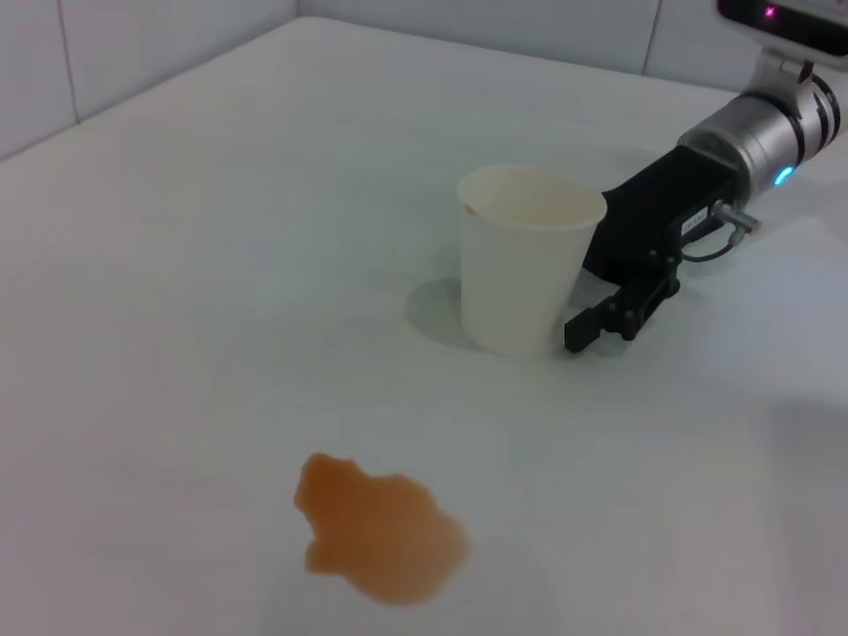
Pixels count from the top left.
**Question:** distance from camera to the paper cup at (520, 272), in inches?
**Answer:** 15.1in

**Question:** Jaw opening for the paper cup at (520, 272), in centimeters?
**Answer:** 6.1cm

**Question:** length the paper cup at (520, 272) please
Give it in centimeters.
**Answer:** 9.6cm

